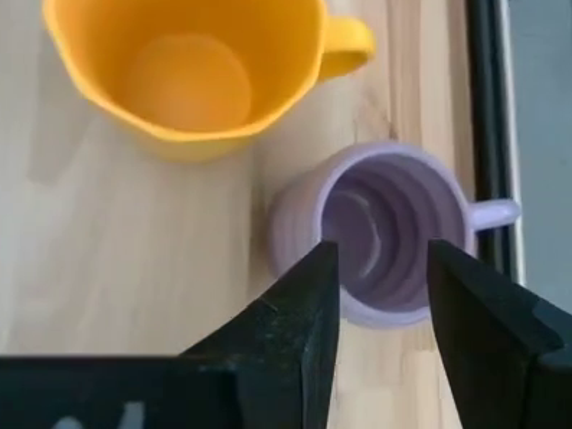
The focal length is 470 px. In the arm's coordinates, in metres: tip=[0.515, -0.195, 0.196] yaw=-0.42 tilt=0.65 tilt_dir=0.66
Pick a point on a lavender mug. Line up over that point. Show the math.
Lavender mug: pixel (383, 239)
Spot straight below the gripper: (267, 267)
Error right in the picture: about 0.071 m
Error up in the picture: about 0.017 m
Picture right, in the arm's axes = (cos(yaw), sin(yaw)) = (cos(-0.42), sin(-0.42)) = (0.913, -0.408)
Picture up, in the arm's axes = (-sin(yaw), cos(yaw)) = (0.408, 0.913)
Move = error right * picture right + error up * picture up = 0.071 * (0.913, -0.408) + 0.017 * (0.408, 0.913) = (0.072, -0.013) m
New position = tip + move = (0.515, -0.195) + (0.072, -0.013) = (0.587, -0.208) m
Length of the move = sqrt(0.072^2 + (-0.013)^2) = 0.073 m
Already lined up (within 0.02 m)? 0.073 >= 0.02, so no
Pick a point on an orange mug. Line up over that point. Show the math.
Orange mug: pixel (182, 36)
Spot straight below the gripper: (267, 267)
Error right in the picture: about -0.053 m
Error up in the picture: about 0.113 m
Picture right, in the arm's axes = (cos(yaw), sin(yaw)) = (cos(-0.42), sin(-0.42)) = (0.913, -0.408)
Picture up, in the arm's axes = (-sin(yaw), cos(yaw)) = (0.408, 0.913)
Move = error right * picture right + error up * picture up = -0.053 * (0.913, -0.408) + 0.113 * (0.408, 0.913) = (-0.002, 0.125) m
New position = tip + move = (0.515, -0.195) + (-0.002, 0.125) = (0.513, -0.070) m
Length of the move = sqrt((-0.002)^2 + 0.125^2) = 0.125 m
Already lined up (within 0.02 m)? 0.125 >= 0.02, so no
